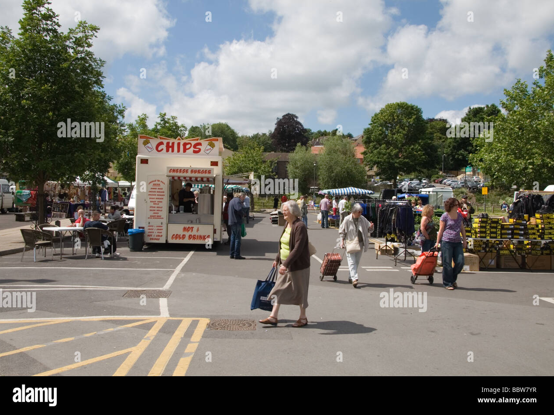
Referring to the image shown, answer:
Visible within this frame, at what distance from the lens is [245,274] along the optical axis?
11.2 metres

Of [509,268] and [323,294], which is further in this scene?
[509,268]

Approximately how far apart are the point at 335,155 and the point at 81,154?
49345 mm

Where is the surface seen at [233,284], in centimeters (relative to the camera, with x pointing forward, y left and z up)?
(990, 91, -163)

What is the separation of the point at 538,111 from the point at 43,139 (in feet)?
98.7

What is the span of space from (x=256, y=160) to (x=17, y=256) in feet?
142

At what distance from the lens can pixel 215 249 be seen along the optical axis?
1625cm

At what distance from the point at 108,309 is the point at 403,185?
62699 mm

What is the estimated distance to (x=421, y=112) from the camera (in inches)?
2773

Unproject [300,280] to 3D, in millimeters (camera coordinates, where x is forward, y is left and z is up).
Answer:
(6592, -330, -1018)

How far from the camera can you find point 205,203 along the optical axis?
15.9m

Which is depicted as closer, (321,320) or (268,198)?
(321,320)

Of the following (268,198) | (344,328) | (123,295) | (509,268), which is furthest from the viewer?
(268,198)

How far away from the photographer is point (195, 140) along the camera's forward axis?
16.1m

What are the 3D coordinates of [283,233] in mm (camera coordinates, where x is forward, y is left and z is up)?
(7047, -91, -389)

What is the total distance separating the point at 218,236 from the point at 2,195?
24881mm

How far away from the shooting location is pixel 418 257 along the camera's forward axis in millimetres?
10524

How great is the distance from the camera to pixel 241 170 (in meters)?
56.0

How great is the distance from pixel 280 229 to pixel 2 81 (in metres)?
14.8

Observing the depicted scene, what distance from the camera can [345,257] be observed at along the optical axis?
48.9ft

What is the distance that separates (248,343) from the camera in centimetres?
582

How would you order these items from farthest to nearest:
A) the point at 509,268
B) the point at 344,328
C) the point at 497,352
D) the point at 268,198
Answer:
the point at 268,198
the point at 509,268
the point at 344,328
the point at 497,352

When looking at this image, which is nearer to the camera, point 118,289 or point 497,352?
point 497,352
